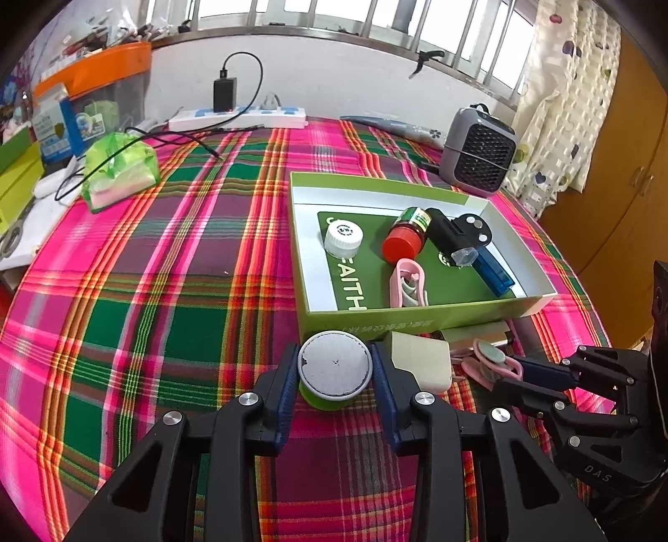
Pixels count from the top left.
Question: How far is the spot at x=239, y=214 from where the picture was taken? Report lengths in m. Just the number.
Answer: 0.21

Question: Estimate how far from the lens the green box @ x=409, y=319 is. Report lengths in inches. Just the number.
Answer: 6

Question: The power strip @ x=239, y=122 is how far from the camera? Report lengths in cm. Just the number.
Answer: 36

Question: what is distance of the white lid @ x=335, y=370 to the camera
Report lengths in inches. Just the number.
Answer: 4

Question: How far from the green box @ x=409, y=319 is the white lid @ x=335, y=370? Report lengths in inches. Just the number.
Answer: 2

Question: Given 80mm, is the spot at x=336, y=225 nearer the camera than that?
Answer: No

